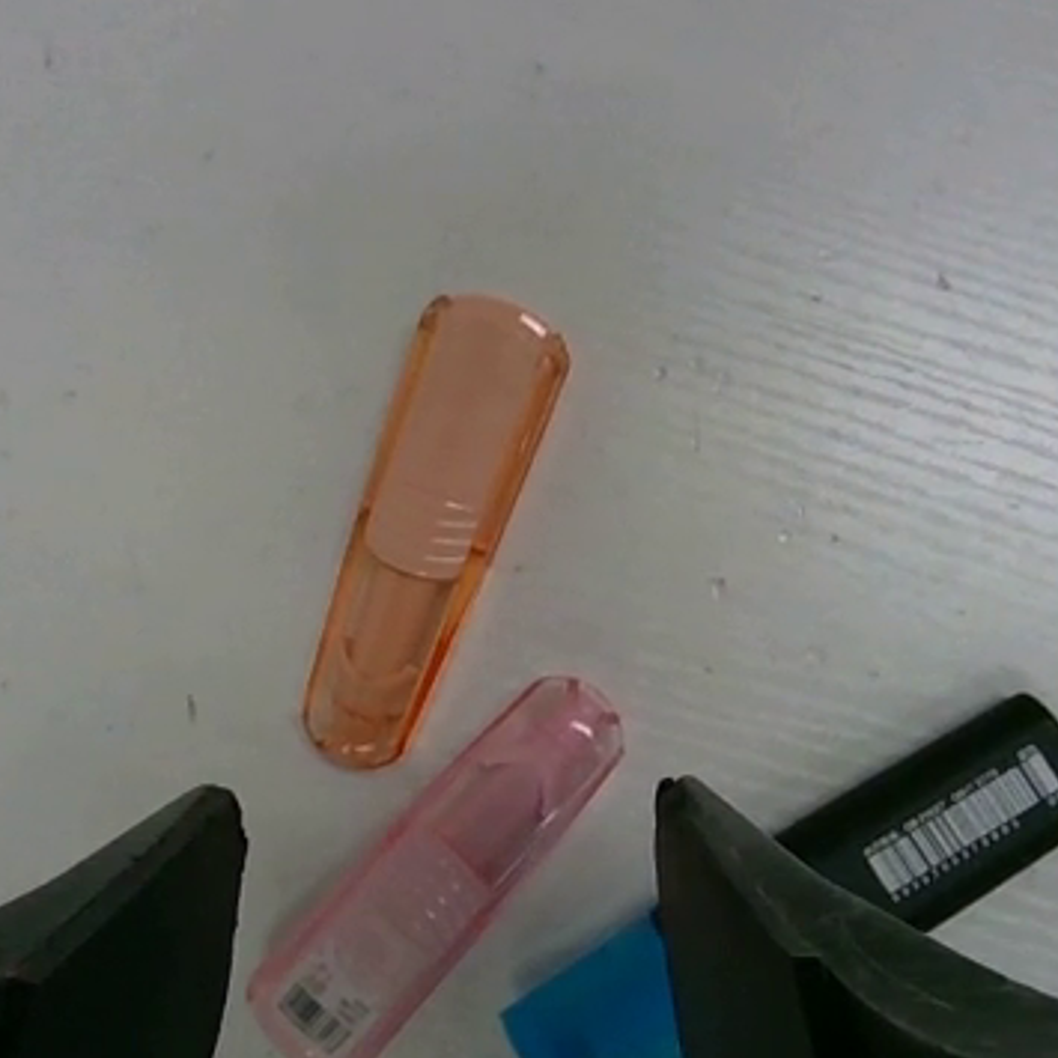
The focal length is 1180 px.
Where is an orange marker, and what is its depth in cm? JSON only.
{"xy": [487, 365], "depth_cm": 19.8}
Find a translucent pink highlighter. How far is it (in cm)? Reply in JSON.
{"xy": [353, 973], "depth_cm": 20.7}
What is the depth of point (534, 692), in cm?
20.3
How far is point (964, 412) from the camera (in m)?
0.196
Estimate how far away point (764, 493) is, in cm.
20.2
